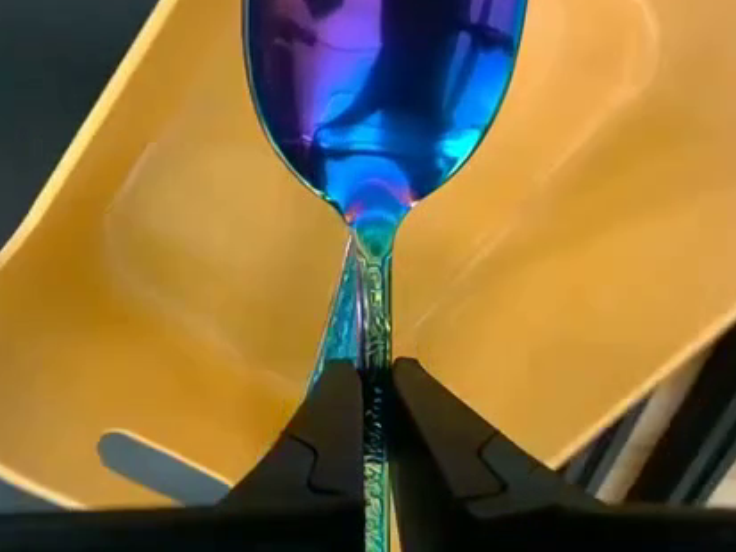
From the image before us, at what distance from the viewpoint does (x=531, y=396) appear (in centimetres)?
15.9

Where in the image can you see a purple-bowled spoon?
(380, 61)

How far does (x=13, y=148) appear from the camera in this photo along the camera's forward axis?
0.171m

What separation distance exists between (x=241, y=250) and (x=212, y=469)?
0.232 feet

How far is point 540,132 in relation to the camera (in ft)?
0.609

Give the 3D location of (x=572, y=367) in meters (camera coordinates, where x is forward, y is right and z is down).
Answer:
(0.154, 0.053, 0.024)

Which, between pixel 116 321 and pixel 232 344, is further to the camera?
pixel 232 344

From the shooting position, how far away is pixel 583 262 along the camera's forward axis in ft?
0.566

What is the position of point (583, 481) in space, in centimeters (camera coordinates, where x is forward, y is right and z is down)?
(26.0, 9.5, 9.2)

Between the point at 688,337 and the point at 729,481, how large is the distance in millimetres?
172

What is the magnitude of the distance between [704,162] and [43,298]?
183 mm

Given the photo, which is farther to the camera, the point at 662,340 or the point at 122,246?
the point at 122,246

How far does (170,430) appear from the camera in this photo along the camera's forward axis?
0.556 ft

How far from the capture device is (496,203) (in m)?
0.195

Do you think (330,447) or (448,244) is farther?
(448,244)

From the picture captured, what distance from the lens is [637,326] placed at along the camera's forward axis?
147 millimetres

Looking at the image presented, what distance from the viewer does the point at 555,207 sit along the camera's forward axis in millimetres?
191

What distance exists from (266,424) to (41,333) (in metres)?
0.080
